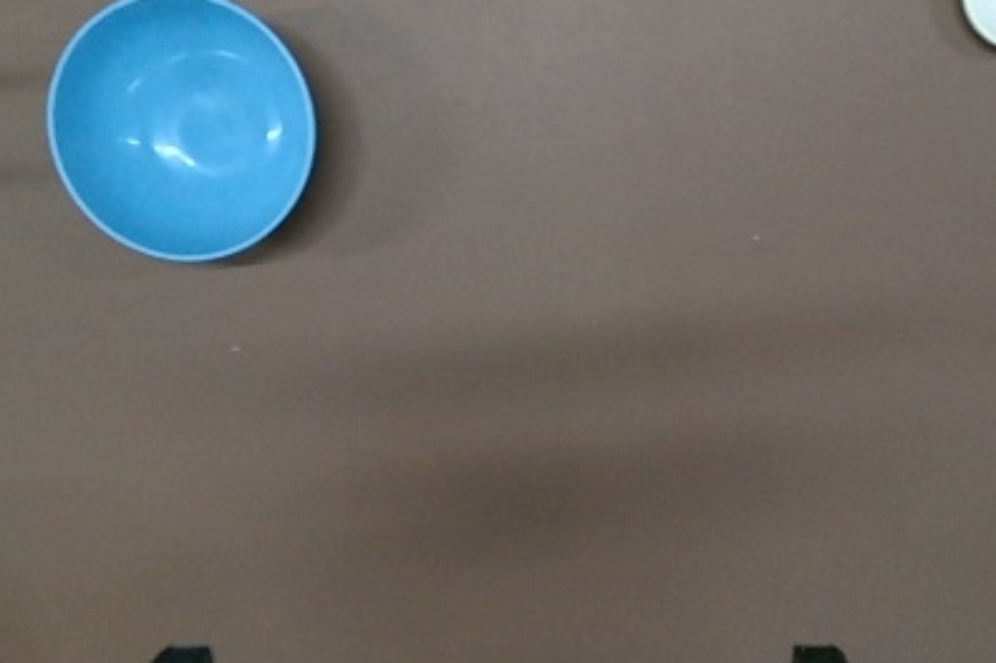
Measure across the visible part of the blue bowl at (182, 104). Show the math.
True span ≈ 12.9 cm
Edges: (49, 126), (313, 126)
Apparent span = 313 - 49 = 264 px
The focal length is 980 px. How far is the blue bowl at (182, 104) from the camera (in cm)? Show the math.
Distance = focal length · true span / apparent span = 980 · 12.9 / 264 = 47.9 cm
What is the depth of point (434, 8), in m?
0.525
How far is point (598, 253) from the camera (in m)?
0.546
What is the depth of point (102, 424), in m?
0.564
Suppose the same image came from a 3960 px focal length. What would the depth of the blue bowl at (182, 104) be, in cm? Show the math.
Distance = focal length · true span / apparent span = 3960 · 12.9 / 264 = 193.5 cm
